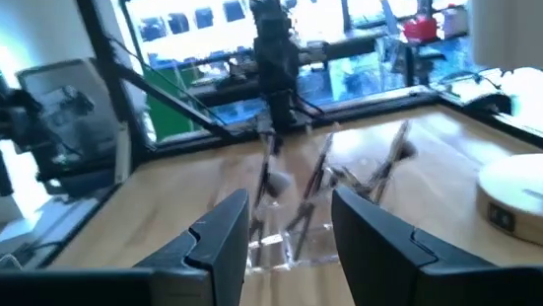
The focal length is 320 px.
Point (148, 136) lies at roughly 0.770 m from the camera.
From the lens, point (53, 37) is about 2.407 m away.
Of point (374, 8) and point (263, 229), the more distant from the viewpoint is point (374, 8).
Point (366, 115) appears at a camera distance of 0.755 m.
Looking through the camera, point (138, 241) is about 0.458 m away.
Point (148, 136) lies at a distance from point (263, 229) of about 0.472 m.
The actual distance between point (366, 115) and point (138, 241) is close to 0.554 m.
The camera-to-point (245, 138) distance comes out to 0.768 m.
